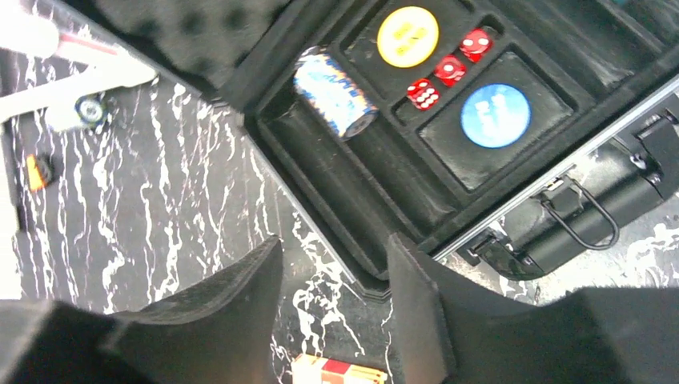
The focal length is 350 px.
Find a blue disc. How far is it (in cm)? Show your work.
Pixel: (496, 110)
Edges: (496, 84), (496, 147)
Size in the image = 147 - 84 = 63 px
Real size ≈ 4.8 cm
Depth = focal length * real size / size in the image = 350 * 4.8 / 63 = 26.7 cm
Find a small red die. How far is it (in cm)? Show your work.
Pixel: (423, 94)
Edges: (413, 82), (432, 105)
Size in the image = sqrt((432 - 413)^2 + (105 - 82)^2) = 30 px
Real size ≈ 2.4 cm
Depth = focal length * real size / size in the image = 350 * 2.4 / 30 = 28.0 cm
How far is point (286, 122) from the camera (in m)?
0.340
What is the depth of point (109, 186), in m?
0.474
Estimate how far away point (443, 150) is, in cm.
28.6
